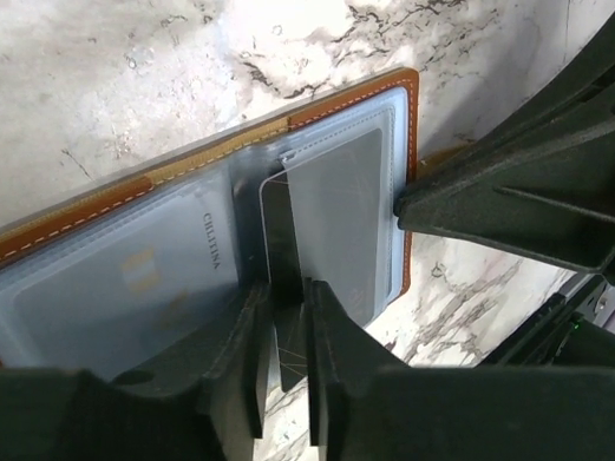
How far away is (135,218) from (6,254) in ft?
0.089

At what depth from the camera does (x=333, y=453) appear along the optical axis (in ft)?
0.176

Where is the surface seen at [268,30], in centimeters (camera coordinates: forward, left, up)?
(12.2, 1.0, 5.3)

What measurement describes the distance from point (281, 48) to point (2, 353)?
10.0 centimetres

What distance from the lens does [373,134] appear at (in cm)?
15.6

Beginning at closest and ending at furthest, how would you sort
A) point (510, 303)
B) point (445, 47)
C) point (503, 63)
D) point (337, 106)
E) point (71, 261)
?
point (71, 261), point (337, 106), point (445, 47), point (503, 63), point (510, 303)

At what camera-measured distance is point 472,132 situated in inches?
8.26

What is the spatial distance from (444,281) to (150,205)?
0.592 ft

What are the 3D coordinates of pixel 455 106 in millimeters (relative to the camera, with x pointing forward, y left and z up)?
(193, -62, 52)

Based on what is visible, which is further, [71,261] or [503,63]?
[503,63]

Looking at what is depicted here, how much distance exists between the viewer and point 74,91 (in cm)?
9.8

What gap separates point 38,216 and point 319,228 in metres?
0.080

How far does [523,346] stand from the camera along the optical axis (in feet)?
1.288

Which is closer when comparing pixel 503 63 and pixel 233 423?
pixel 233 423

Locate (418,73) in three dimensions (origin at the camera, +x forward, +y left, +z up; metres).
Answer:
(0.167, -0.040, 0.057)

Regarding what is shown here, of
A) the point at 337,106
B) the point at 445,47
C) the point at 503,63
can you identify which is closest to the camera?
the point at 337,106

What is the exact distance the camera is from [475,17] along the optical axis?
0.178 metres

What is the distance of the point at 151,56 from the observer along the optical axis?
0.106m

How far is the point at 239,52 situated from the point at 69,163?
0.050 metres

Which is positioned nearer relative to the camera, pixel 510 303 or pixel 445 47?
pixel 445 47

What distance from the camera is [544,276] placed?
0.366 m

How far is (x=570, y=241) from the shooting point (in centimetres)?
18.1

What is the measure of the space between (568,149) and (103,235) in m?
0.149
